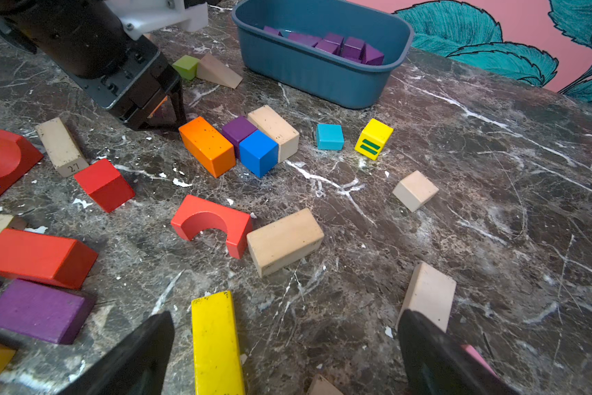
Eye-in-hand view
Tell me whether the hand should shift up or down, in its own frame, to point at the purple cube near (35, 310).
You'd move down.
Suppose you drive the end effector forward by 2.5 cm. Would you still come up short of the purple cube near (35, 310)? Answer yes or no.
Yes
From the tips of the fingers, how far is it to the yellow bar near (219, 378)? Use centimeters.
It measures 9.4 cm.
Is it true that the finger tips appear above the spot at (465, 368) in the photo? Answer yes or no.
Yes.
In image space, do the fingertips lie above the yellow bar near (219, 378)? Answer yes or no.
Yes.
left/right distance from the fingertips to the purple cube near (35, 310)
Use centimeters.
Maybe 17.7 cm to the left.
